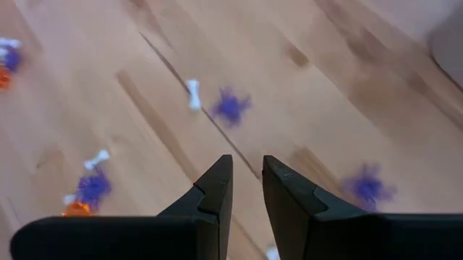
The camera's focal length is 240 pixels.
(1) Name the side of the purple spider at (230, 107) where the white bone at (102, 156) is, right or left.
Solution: left
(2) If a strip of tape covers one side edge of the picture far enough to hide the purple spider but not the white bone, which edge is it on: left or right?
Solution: right
